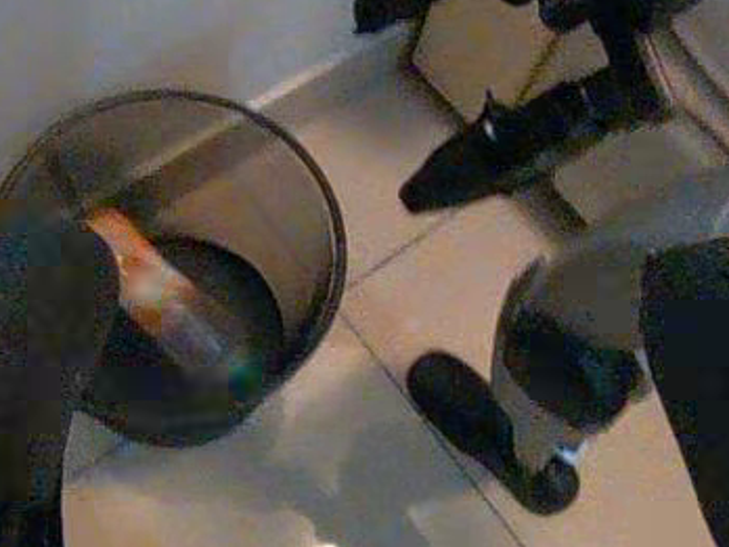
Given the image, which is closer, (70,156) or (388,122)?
(70,156)

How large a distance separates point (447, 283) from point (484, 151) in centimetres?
59.9

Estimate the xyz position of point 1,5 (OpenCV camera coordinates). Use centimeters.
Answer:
(-22.3, -16.4, 50.3)

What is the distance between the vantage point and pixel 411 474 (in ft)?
2.718

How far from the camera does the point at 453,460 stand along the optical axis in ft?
2.756

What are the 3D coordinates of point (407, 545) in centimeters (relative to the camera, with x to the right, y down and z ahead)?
(3.7, 24.6, 80.9)

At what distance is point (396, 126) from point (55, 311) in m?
0.863

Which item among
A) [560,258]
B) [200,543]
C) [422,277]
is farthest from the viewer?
[422,277]

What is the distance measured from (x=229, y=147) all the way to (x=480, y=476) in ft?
1.274

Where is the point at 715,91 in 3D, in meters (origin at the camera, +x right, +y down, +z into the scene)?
(0.277, -0.145, 0.696)

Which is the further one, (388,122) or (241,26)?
(388,122)

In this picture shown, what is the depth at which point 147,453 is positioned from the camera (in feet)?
2.576

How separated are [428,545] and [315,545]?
0.340 feet

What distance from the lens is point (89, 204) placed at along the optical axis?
72.2cm

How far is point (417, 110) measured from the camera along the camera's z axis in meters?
0.939

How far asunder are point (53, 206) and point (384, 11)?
484mm

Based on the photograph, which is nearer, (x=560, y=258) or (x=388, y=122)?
(x=560, y=258)

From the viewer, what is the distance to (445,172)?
12.27 inches

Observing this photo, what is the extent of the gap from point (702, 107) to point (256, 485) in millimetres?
505

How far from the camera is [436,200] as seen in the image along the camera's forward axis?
0.322 m

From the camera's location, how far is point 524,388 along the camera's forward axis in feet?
1.780

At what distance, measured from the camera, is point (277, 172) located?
0.701m

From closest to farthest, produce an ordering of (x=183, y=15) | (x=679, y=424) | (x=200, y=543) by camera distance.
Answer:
(x=679, y=424)
(x=183, y=15)
(x=200, y=543)
